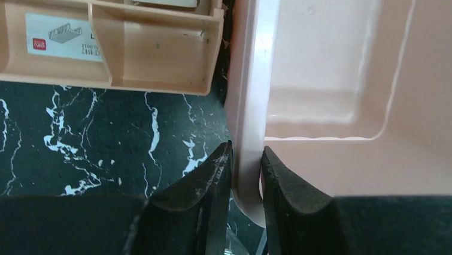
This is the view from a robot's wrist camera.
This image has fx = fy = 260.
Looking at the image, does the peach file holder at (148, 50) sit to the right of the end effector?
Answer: nope
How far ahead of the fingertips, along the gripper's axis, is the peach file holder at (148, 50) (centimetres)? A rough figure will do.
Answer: about 11 cm
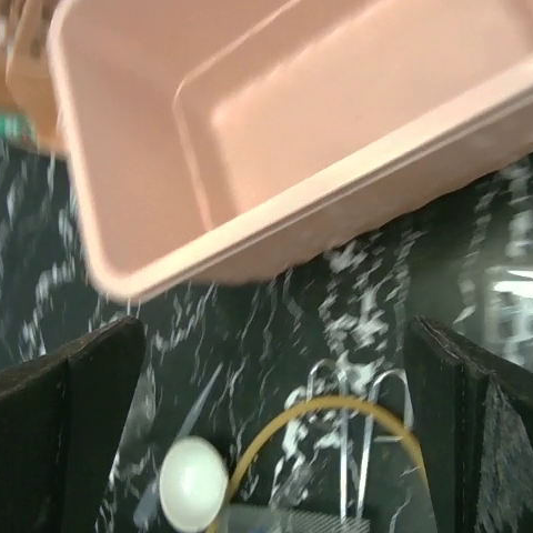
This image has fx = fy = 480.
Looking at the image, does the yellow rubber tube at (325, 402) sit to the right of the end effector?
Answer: yep
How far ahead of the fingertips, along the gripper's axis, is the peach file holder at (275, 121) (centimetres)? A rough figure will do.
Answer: about 26 cm
